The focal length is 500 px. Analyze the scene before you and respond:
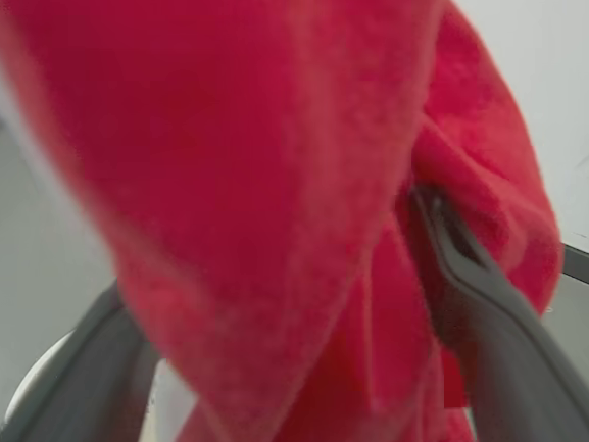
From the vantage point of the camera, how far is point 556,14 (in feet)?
1.385

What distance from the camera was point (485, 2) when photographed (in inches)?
17.87

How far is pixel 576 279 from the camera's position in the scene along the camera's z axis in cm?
60.3

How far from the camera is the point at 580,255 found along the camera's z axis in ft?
1.852

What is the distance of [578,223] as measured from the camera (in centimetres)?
53.8

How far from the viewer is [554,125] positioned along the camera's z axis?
1.594 ft
